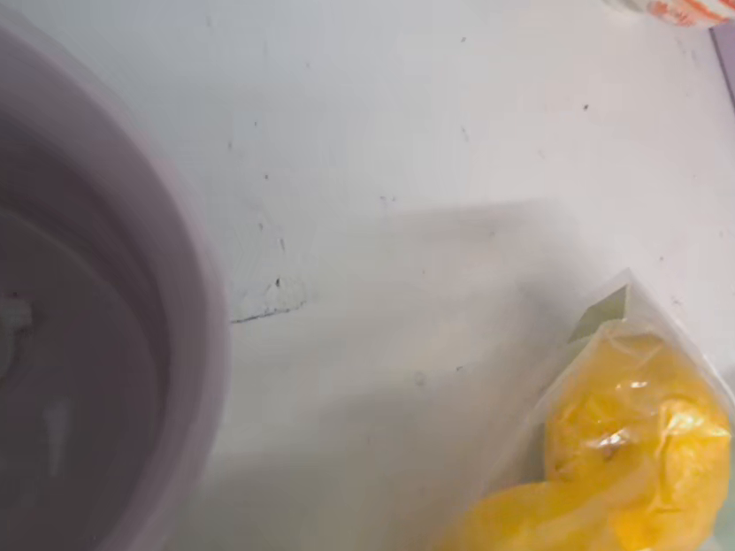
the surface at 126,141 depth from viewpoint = 9.8 cm
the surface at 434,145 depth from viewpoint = 22.4 cm
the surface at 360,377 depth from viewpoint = 19.1 cm
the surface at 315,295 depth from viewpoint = 19.2 cm
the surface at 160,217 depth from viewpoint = 9.9 cm
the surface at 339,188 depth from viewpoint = 20.4 cm
